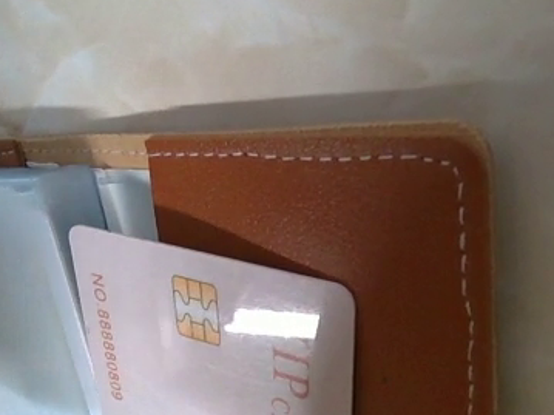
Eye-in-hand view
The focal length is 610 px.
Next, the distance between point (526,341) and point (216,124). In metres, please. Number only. 0.058
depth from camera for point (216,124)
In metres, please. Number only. 0.100
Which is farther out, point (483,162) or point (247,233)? point (247,233)
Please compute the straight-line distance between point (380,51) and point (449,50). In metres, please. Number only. 0.009
